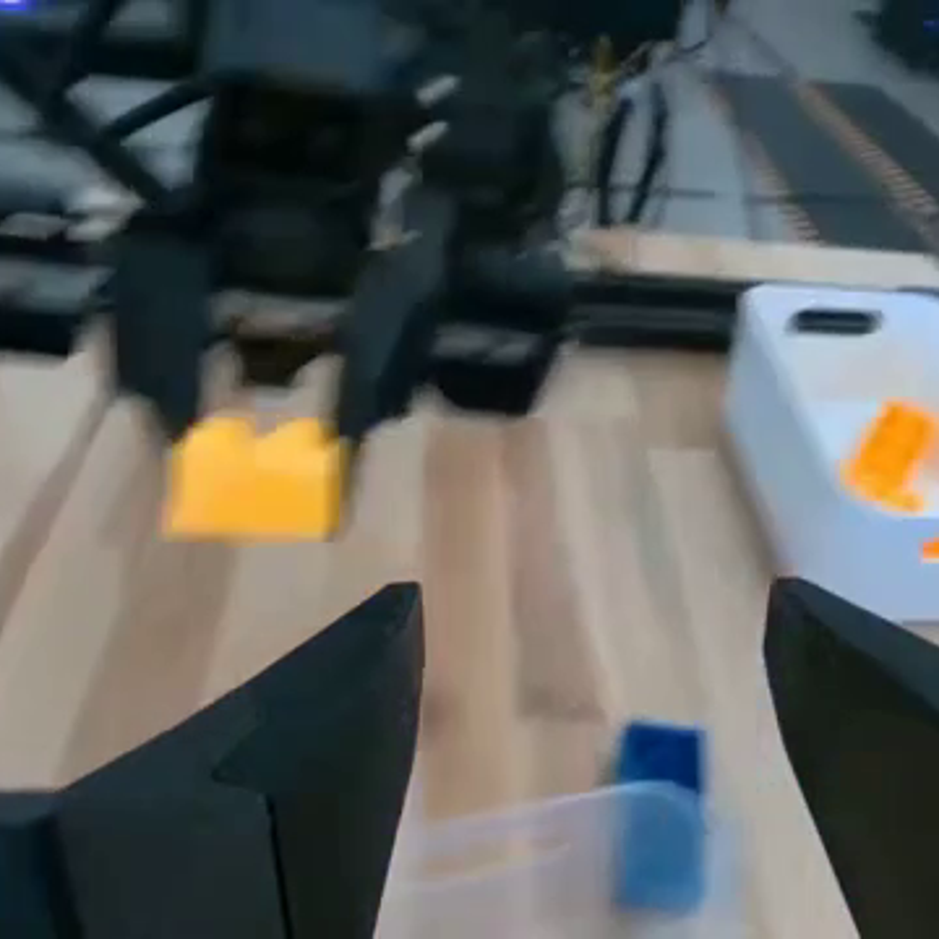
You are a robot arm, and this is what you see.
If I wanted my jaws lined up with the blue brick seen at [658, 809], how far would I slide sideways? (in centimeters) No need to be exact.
Probably 3 cm right.
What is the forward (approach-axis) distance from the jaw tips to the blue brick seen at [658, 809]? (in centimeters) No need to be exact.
11 cm or so.
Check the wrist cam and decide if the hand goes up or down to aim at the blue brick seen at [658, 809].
Should be down.
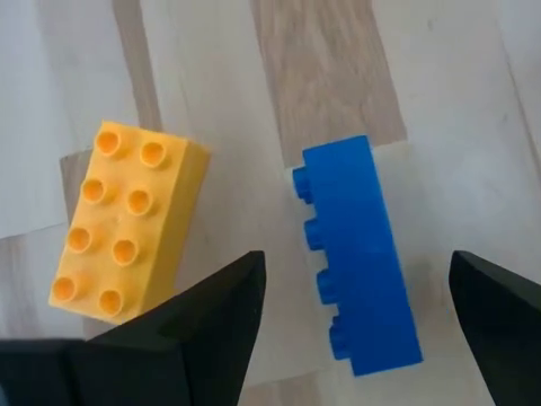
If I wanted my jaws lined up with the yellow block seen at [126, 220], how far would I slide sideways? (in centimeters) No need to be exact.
Probably 7 cm left.
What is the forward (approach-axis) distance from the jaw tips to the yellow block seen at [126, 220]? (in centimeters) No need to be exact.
1 cm or so.
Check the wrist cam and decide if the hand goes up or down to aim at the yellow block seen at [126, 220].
Should be up.
